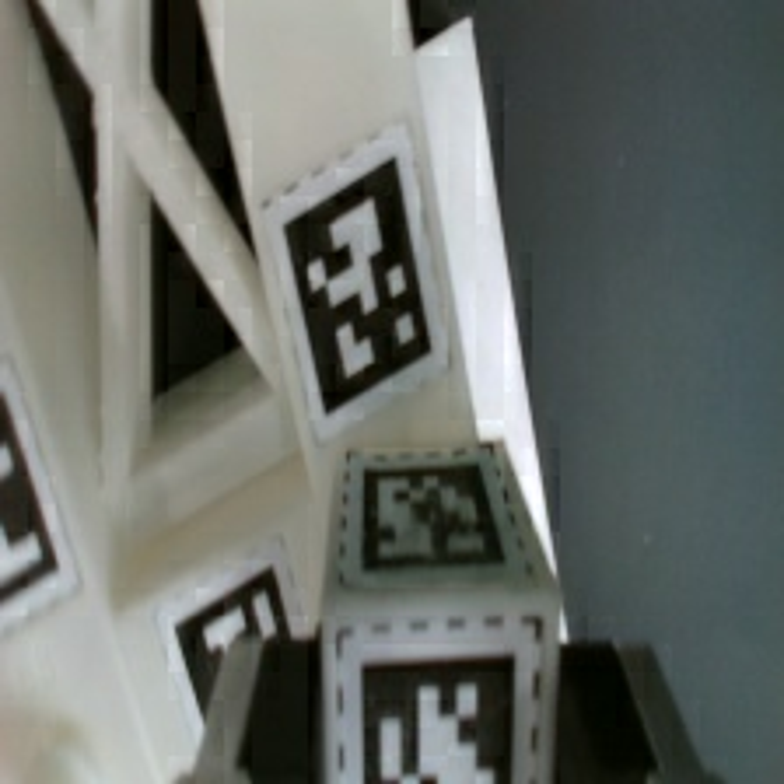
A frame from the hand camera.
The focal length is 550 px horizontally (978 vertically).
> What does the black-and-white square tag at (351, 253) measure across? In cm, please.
2.3 centimetres.
